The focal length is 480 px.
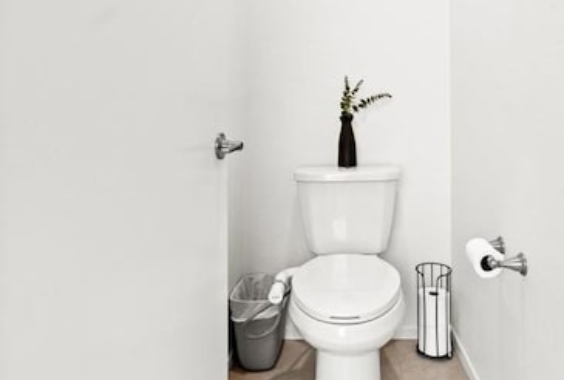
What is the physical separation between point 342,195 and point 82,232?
4.25 ft

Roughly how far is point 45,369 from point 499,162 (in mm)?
1220

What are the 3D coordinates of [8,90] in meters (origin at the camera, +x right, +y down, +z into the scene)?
(-0.27, -0.10, 0.52)

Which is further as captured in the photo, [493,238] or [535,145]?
[493,238]

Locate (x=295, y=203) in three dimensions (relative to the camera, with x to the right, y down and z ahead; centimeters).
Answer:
(7, 5, 215)

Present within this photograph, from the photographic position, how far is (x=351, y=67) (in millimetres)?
2066

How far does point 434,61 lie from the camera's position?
2023mm

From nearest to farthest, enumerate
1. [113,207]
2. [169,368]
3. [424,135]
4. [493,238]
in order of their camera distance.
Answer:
1. [113,207]
2. [169,368]
3. [493,238]
4. [424,135]

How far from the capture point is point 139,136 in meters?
0.79

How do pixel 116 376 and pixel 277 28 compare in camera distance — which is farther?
pixel 277 28

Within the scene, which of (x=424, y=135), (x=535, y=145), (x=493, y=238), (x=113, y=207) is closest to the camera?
(x=113, y=207)

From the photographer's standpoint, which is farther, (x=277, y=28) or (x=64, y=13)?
(x=277, y=28)

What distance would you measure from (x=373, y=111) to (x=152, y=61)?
1.40 m

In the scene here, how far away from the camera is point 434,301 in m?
1.88

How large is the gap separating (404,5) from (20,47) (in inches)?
71.5

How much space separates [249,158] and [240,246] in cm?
38

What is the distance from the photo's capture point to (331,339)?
1.35 m

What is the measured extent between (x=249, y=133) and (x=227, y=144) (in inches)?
39.7

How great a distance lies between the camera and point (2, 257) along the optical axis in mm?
529

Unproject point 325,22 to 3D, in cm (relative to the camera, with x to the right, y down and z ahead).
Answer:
(19, -74, 207)

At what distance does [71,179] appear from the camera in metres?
0.63

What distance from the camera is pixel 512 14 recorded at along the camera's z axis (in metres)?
1.24

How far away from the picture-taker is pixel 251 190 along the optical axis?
2173 mm
